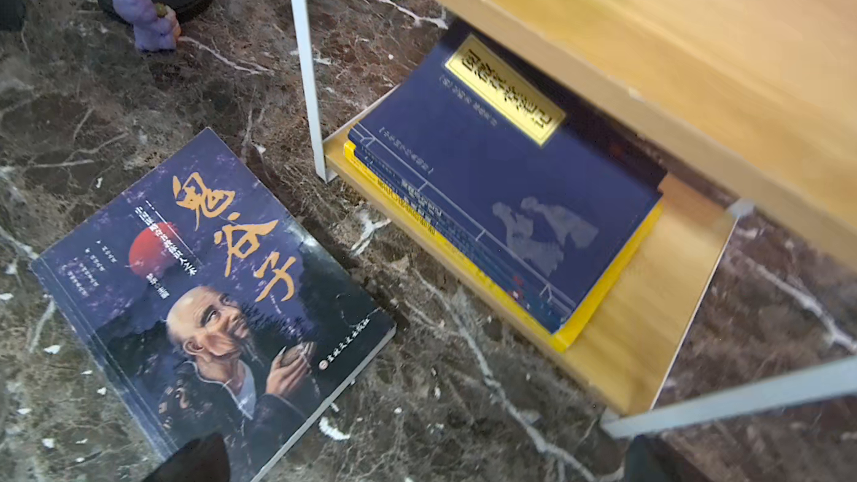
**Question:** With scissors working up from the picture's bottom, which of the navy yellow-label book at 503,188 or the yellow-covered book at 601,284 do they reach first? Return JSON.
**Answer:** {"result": "the yellow-covered book"}

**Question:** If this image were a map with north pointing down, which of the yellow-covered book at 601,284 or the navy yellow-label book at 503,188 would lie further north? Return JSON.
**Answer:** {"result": "the yellow-covered book"}

